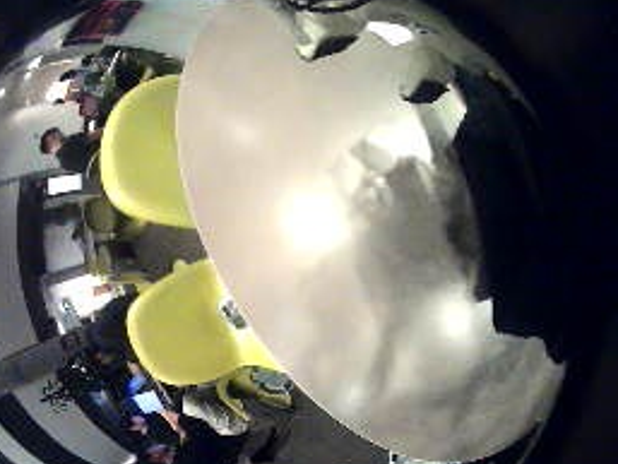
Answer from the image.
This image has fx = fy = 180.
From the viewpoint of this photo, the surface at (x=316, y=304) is 149 millimeters away.
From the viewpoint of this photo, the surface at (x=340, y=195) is 138 millimeters away.
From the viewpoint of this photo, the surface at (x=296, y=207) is 152 millimeters away.
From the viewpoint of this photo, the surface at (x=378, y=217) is 129 millimeters away.
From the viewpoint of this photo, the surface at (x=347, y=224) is 137 millimeters away.
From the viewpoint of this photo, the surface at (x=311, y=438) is 1016 millimeters away.
